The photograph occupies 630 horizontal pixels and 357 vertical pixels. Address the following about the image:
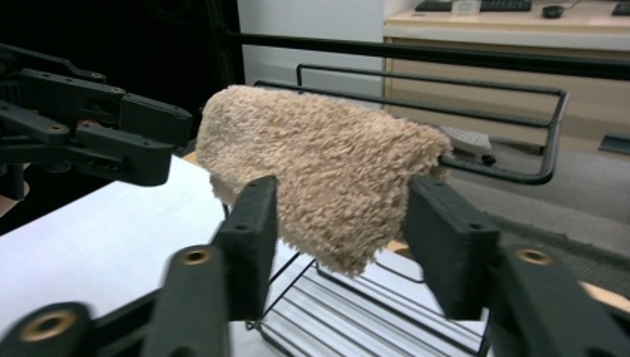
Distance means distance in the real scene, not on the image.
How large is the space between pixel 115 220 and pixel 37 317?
0.562 m

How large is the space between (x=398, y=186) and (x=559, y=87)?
52.12 inches

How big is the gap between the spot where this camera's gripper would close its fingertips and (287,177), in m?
0.033

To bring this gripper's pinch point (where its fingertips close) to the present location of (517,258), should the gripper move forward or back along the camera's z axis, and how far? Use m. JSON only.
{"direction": "back", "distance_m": 0.049}

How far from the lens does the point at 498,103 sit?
4.075ft

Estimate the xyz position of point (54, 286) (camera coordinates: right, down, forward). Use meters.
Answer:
(-0.348, 0.145, 0.428)

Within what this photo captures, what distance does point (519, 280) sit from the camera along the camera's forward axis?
0.058 metres

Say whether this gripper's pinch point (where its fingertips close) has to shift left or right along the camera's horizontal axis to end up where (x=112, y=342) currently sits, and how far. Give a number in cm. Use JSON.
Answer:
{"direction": "left", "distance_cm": 4.7}

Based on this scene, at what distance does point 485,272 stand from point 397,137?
2.07 inches

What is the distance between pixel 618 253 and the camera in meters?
1.168

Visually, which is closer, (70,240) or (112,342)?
(112,342)

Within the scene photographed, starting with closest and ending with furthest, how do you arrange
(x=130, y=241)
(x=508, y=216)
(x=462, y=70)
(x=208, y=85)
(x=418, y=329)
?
(x=418, y=329) → (x=130, y=241) → (x=462, y=70) → (x=508, y=216) → (x=208, y=85)

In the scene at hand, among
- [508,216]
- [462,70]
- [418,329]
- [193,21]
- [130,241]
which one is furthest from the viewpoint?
[193,21]

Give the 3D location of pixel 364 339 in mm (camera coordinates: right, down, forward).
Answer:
(53, 171, 340)

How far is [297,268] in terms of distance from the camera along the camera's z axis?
1.402 feet

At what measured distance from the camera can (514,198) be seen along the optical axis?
1.461 m

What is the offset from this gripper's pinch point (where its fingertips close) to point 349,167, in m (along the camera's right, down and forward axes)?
(0.005, -0.011, 0.013)

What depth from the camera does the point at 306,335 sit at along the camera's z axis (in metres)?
0.349

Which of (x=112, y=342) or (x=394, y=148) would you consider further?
(x=394, y=148)

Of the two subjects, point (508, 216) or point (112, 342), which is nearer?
point (112, 342)

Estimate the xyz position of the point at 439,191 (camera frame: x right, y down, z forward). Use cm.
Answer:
(3.3, 0.3, 8.5)

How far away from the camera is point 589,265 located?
3.726 ft

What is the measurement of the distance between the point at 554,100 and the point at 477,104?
0.252m

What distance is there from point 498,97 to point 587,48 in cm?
29.9

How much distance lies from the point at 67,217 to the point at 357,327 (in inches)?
20.47

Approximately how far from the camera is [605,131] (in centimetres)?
108.4

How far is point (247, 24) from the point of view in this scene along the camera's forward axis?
1.705 meters
